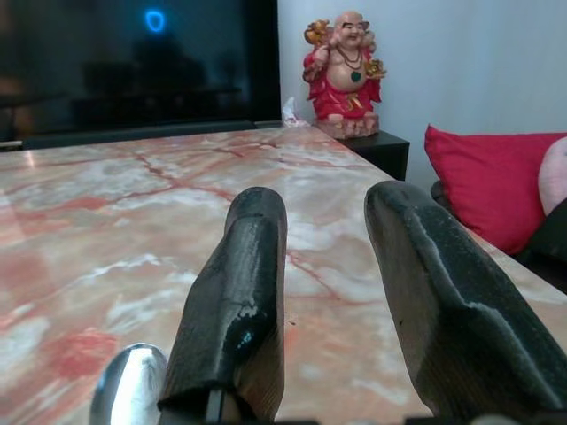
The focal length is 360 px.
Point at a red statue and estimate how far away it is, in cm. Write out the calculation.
Location: (341, 73)
Edges: (333, 28), (358, 135)
Span in the image = sqrt((358 - 333)**2 + (135 - 28)**2) = 110 px
Real span ~ 41.2 cm
Distance = focal length * real span / span in the image = 360 * 41.2 / 110 = 134.8 cm
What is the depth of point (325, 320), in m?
0.252
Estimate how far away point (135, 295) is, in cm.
29.0
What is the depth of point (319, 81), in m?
1.374
